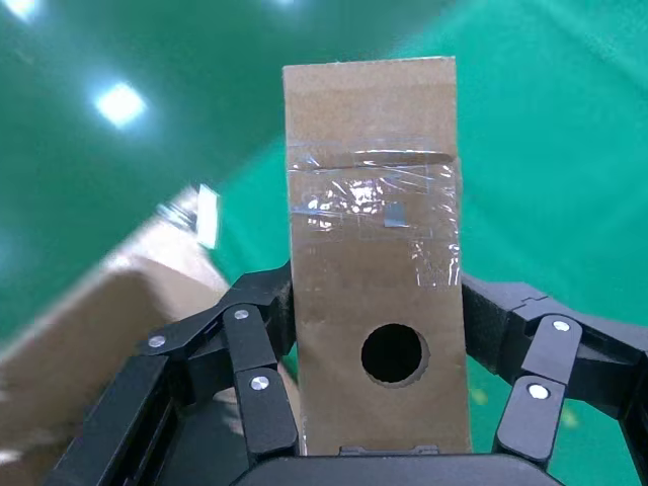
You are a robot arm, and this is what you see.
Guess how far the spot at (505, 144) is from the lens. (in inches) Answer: 21.0in
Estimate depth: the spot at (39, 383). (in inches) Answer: 15.8in
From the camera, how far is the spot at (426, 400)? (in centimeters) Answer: 13.1cm
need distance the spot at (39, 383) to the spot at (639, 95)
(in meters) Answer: 0.726m
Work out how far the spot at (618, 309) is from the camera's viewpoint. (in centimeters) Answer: 46.8cm
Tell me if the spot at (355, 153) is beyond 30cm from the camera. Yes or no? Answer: No
